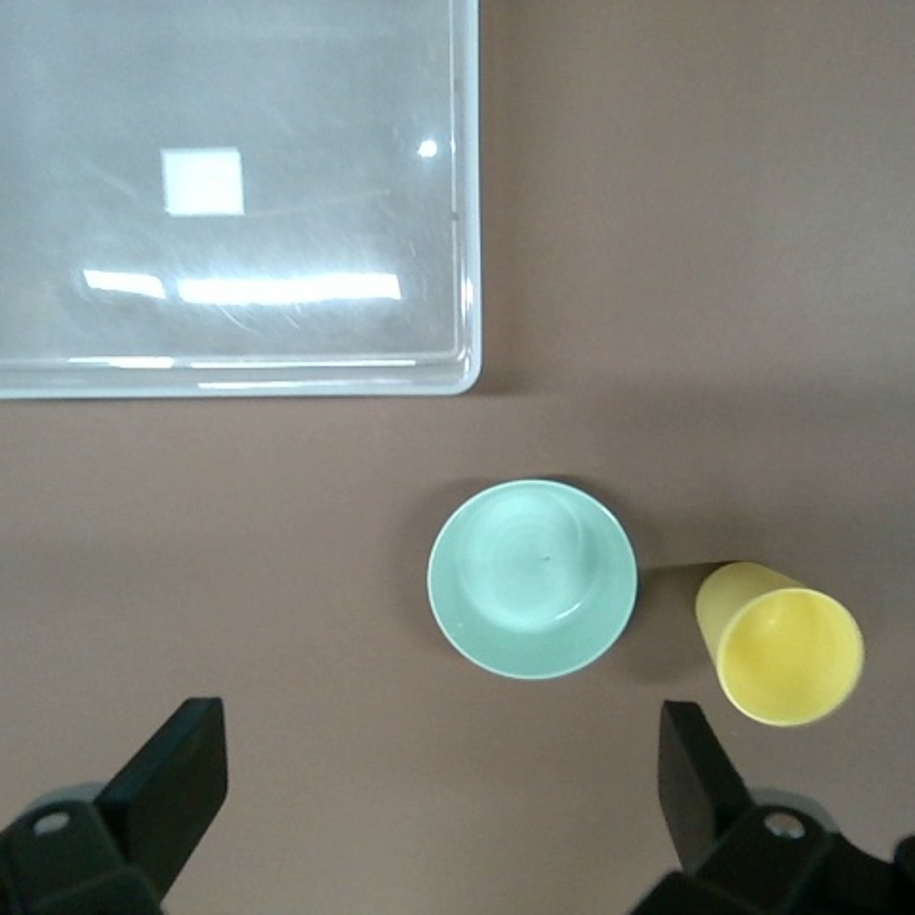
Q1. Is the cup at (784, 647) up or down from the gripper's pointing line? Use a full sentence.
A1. In the gripper's own frame, pointing straight at the cup at (784, 647) requires the gripper to move down.

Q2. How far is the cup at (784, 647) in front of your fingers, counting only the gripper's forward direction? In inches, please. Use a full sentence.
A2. In the gripper's forward direction, the gap from the tips to the cup at (784, 647) measures 10.5 inches.

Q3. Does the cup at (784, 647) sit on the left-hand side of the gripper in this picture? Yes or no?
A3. no

